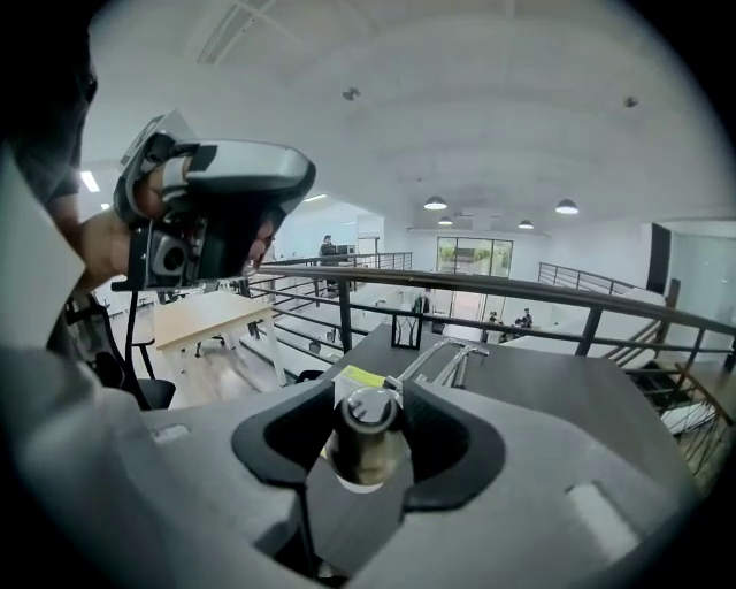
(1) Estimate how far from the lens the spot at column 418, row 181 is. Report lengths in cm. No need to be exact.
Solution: 400 cm
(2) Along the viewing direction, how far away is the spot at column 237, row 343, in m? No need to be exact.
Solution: 1.88 m
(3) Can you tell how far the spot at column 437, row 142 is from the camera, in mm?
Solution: 2656 mm
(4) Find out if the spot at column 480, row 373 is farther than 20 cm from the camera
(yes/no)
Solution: yes
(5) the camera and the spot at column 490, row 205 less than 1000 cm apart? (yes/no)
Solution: yes
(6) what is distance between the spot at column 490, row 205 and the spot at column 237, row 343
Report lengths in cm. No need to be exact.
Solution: 710 cm
